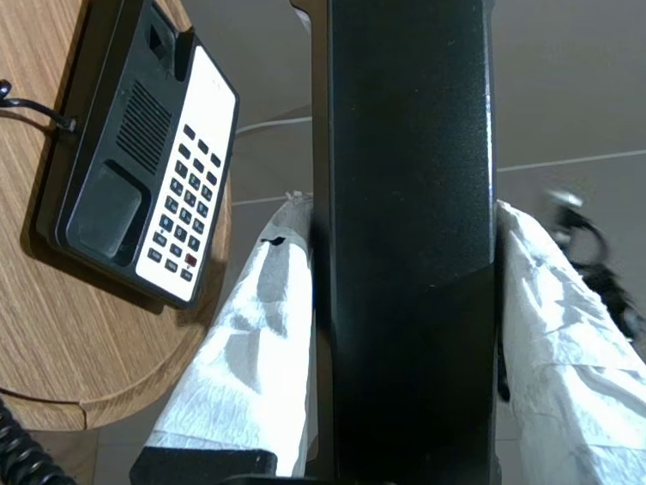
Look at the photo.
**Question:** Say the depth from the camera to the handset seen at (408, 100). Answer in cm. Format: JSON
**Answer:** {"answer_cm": 11.5}

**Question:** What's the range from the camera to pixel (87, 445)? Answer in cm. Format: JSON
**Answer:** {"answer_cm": 121.4}

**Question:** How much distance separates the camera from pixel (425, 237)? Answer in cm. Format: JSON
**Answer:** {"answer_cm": 11.5}

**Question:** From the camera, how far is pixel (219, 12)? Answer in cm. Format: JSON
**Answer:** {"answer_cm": 71.0}

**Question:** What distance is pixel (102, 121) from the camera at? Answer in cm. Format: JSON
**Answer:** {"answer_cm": 36.2}

